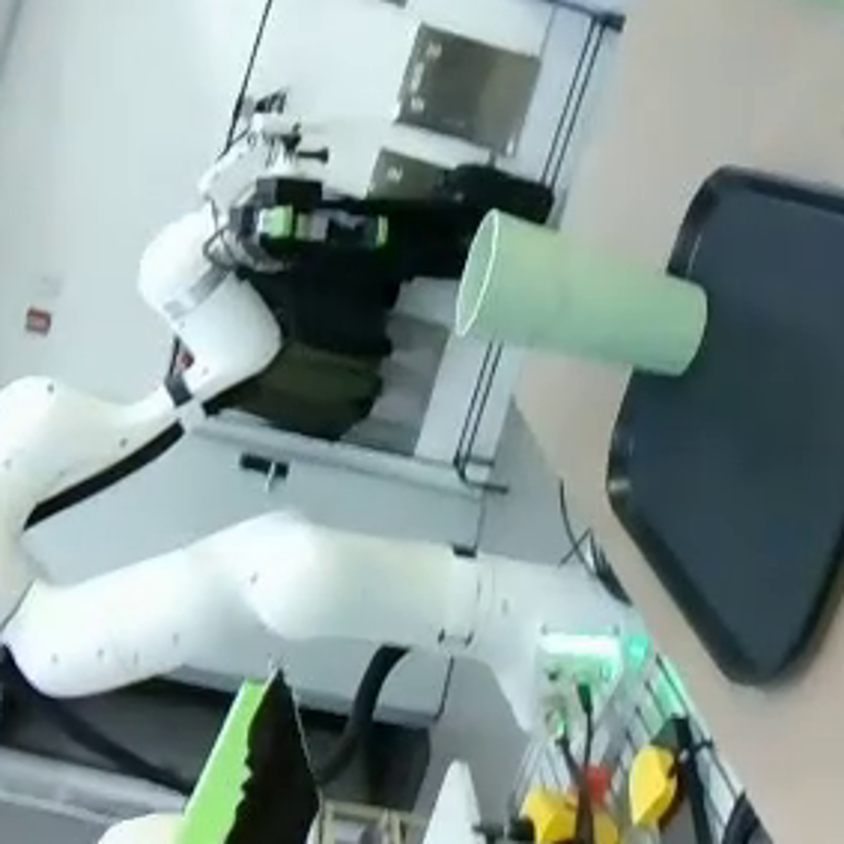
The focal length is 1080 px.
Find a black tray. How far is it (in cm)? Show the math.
Location: (747, 457)
Opposite edges: (695, 626), (836, 195)
Span in the image = sqrt((836 - 695)^2 + (626 - 195)^2) = 453 px
Actual span ≈ 26.0 cm
Depth = focal length * actual span / span in the image = 1080 * 26.0 / 453 = 62.0 cm
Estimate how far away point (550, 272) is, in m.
0.685
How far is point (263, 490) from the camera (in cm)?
443.3
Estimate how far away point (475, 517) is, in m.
4.705
